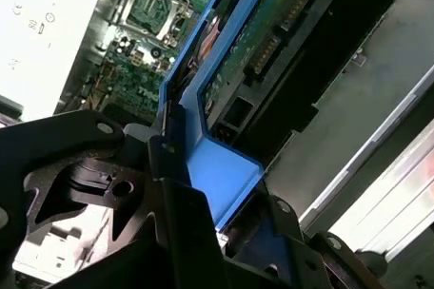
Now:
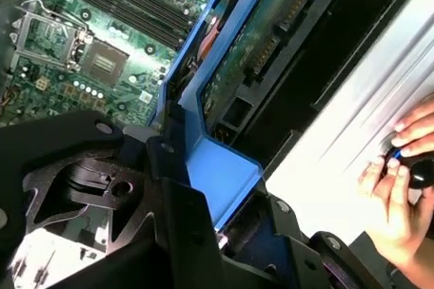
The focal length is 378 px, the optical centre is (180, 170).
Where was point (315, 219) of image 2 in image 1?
[392, 204]
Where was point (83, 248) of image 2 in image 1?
hidden
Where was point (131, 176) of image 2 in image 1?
moved
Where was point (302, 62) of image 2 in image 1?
moved
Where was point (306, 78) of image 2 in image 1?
moved
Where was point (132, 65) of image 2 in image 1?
hidden
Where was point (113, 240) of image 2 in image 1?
on the gripper
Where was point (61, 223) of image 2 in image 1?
hidden
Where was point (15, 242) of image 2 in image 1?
on the gripper
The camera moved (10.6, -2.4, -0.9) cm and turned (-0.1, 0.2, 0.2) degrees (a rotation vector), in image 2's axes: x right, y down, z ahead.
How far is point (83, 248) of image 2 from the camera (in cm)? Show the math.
Same point in image 1: hidden, so can't triangulate
Depth by eye: about 34.9 cm
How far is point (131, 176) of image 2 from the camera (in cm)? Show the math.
Same point in image 1: it moved, so can't triangulate
Depth by eye: about 11.4 cm
